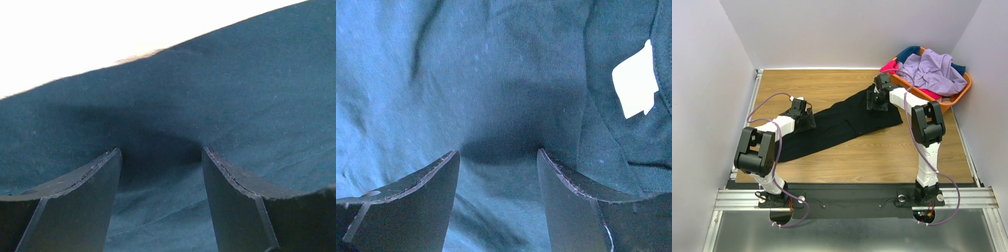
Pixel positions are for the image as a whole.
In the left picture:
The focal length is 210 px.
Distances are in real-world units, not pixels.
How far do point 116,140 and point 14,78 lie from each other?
0.074 metres

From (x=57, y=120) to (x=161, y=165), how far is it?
0.081 metres

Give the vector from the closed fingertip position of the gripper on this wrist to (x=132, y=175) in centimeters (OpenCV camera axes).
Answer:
(-2.3, 2.0, 1.2)

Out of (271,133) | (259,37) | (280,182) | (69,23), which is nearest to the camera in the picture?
(69,23)

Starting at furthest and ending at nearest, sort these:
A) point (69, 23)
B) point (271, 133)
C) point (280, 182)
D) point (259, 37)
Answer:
point (280, 182), point (271, 133), point (259, 37), point (69, 23)

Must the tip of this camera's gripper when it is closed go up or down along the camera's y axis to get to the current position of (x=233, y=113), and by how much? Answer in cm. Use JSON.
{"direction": "up", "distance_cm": 2.8}

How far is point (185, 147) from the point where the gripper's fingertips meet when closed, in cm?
2.2

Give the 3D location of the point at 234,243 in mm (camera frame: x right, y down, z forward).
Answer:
(26, 45, 81)

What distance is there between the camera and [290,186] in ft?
0.649

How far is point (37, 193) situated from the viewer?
0.231ft

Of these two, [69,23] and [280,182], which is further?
[280,182]

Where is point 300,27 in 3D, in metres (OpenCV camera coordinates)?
(0.092, -0.071, 0.142)

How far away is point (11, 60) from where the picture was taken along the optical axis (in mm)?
120

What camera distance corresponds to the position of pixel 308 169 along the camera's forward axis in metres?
0.196

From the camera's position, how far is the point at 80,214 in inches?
3.28

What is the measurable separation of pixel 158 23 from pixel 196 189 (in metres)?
0.132

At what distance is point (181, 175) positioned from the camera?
171 millimetres

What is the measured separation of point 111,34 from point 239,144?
123mm

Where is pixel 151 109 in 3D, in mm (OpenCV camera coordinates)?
(-13, -14, 145)

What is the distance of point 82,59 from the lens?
12.7cm

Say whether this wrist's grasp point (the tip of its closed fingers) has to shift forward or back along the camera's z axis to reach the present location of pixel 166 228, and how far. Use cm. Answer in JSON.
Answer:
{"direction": "forward", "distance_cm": 4.2}

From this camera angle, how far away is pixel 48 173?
0.474ft

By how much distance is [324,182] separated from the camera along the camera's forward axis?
203 millimetres

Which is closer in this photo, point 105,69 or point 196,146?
point 105,69

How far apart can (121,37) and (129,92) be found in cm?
3.4

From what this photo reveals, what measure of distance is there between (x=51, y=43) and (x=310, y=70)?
0.179m

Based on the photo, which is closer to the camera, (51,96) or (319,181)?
(51,96)
